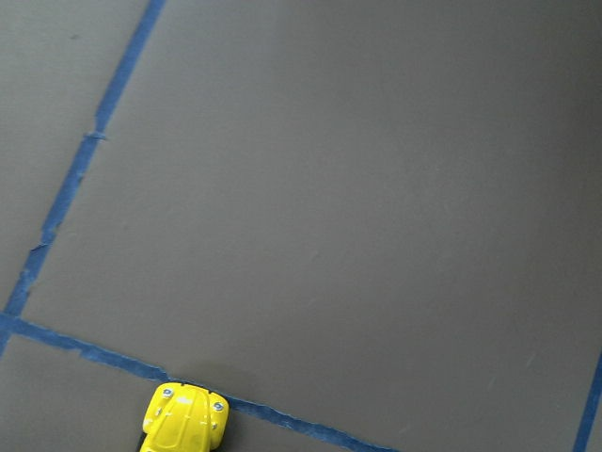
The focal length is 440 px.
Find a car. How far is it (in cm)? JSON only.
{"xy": [186, 414], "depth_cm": 25.2}
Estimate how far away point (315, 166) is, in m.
0.291
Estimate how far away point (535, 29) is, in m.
0.316
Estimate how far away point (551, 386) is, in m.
0.308
